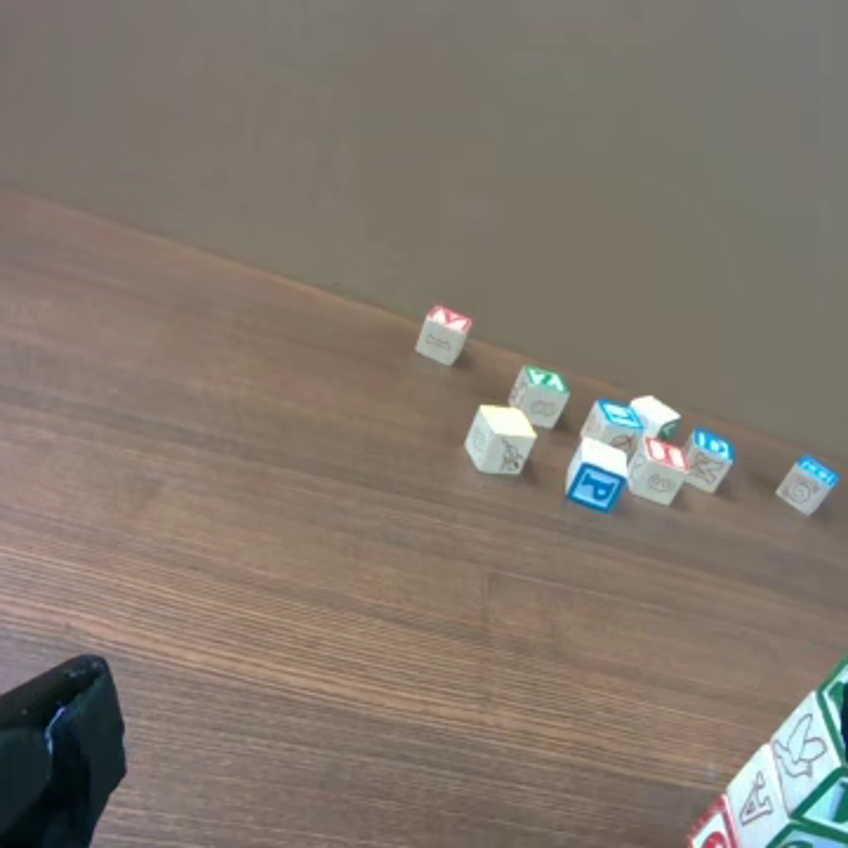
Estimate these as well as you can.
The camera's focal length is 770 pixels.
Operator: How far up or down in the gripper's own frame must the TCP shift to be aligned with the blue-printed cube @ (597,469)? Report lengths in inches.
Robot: down 6.2
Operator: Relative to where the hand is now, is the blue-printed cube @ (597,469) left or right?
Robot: right
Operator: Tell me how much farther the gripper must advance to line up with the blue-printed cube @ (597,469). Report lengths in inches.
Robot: 13.3
